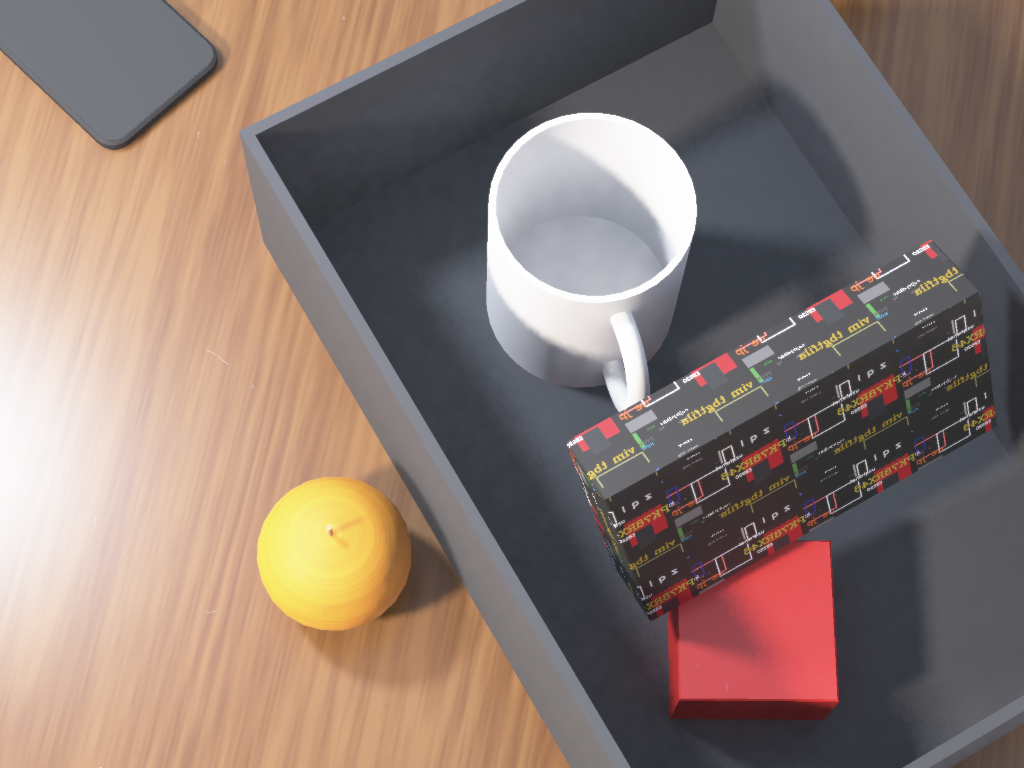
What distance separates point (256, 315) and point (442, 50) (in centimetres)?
16.6

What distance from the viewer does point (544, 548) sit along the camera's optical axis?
98.4 cm

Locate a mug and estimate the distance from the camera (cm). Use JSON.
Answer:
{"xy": [588, 240], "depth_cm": 103.3}

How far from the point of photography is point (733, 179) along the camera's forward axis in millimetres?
1050

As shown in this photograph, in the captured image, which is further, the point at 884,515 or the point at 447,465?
the point at 884,515

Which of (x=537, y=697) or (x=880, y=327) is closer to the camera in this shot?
(x=880, y=327)

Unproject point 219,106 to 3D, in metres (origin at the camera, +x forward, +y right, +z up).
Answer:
(1.061, -0.146, 0.139)

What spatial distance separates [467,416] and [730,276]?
0.481 ft

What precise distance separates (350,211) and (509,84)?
0.100 metres

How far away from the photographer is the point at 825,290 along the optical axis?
40.58 inches

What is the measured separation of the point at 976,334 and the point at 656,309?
144mm

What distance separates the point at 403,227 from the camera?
103.7 cm

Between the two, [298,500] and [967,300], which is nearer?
[967,300]

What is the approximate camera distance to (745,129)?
105.9 cm

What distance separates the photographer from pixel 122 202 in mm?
1042

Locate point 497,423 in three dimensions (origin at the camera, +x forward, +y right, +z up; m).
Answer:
(1.004, -0.007, -0.019)

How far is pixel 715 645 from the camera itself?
0.926m

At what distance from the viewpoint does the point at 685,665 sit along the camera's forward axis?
92.2 cm
